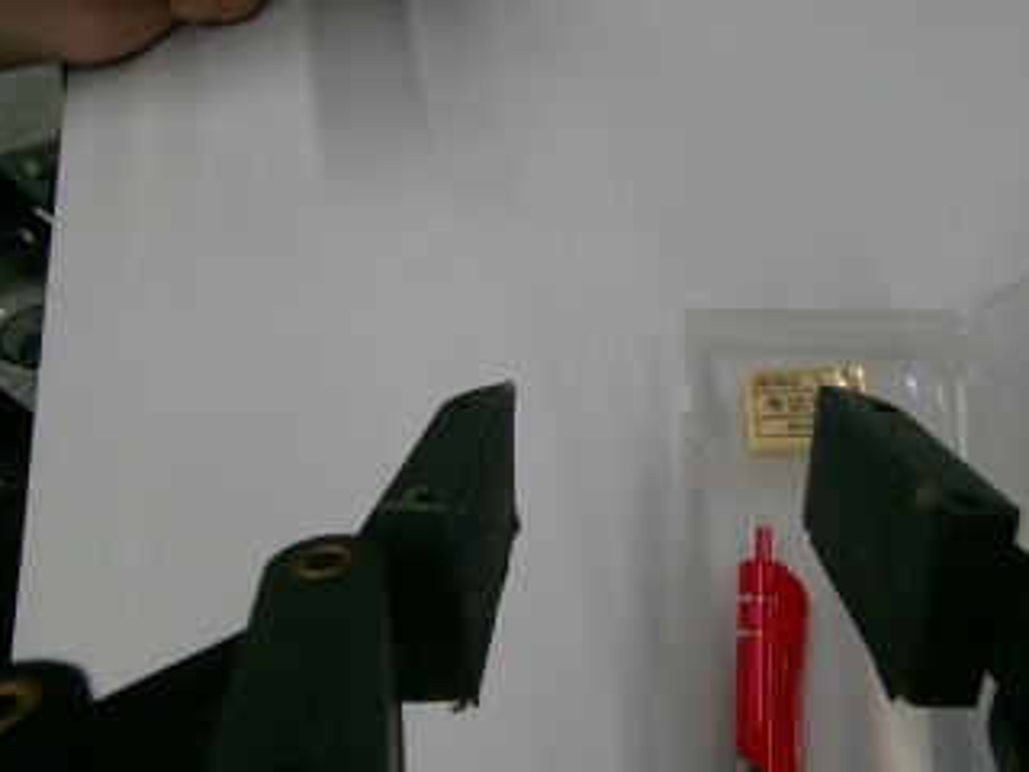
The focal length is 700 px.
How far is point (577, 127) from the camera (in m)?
0.246
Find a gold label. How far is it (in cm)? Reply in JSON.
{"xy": [789, 400], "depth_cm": 18.0}
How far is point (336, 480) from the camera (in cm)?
19.8
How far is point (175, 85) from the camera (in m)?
0.276
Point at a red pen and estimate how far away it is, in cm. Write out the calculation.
Pixel: (773, 641)
Edge pixels: (739, 647), (807, 649)
Span in pixels = √((807 − 739)² + (649 − 647)²) = 68 px
Actual span ≈ 1.6 cm
Depth = focal length × actual span ÷ span in pixels = 700 × 1.6 ÷ 68 = 16.5 cm
